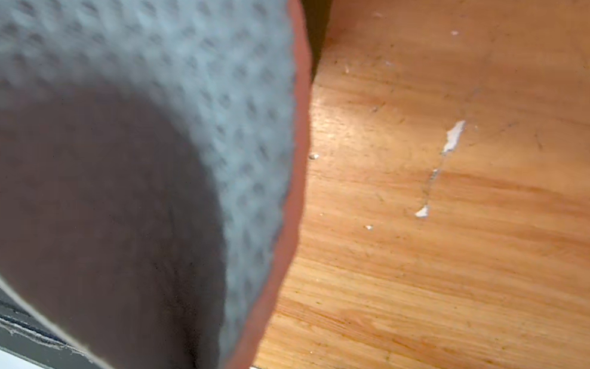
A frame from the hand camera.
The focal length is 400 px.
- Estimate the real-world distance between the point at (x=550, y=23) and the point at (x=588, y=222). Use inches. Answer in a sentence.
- Taking depth into account, the point at (x=550, y=23) and the point at (x=588, y=222) are 2.9 inches apart.
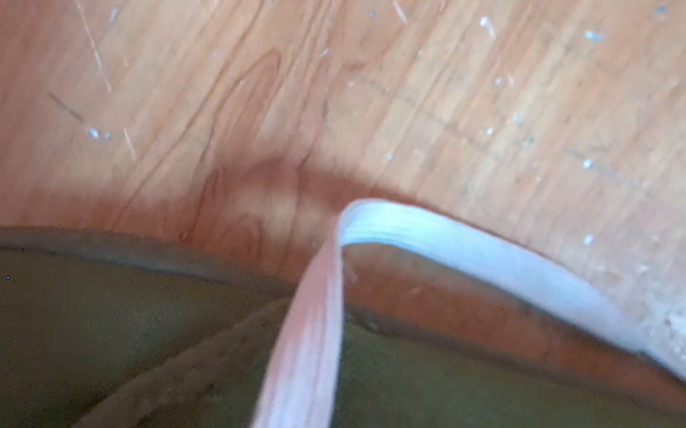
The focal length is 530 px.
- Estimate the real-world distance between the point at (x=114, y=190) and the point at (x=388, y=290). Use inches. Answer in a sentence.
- Taking depth into account, the point at (x=114, y=190) and the point at (x=388, y=290) are 2.8 inches apart.
